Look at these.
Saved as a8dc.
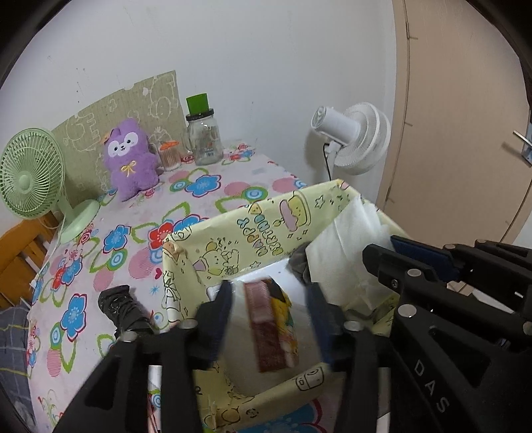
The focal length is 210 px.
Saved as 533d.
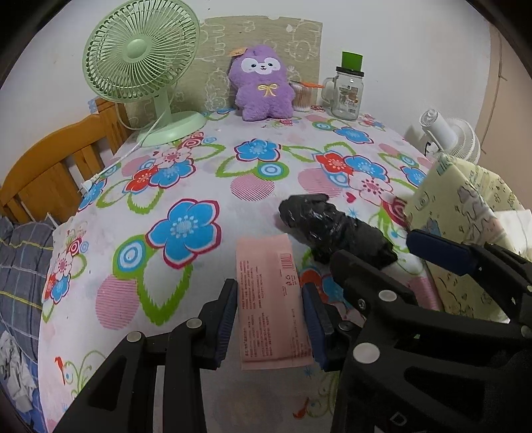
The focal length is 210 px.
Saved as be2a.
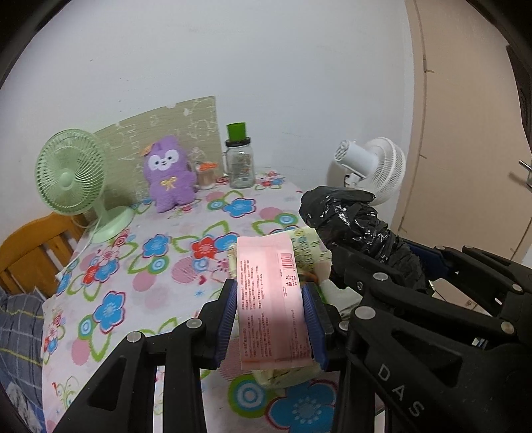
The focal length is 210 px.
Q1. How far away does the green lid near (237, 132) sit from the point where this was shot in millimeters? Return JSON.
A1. {"estimate_mm": 492}

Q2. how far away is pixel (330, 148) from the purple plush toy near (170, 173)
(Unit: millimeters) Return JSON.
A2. {"estimate_mm": 633}

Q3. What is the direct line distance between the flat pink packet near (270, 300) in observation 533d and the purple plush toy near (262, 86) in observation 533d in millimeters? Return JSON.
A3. {"estimate_mm": 429}

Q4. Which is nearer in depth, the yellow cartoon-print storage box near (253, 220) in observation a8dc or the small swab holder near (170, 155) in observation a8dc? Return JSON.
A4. {"estimate": "yellow cartoon-print storage box"}

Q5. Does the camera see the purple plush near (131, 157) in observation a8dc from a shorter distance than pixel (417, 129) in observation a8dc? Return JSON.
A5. {"estimate": true}

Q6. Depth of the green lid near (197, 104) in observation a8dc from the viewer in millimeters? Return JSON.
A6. {"estimate_mm": 394}

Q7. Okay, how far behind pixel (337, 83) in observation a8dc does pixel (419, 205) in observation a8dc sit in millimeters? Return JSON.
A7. {"estimate_mm": 288}

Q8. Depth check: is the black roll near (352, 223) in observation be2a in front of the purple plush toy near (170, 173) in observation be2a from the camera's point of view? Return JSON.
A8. {"estimate": true}

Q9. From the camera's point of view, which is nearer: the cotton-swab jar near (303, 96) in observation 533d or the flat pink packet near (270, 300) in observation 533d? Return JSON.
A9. {"estimate": "flat pink packet"}

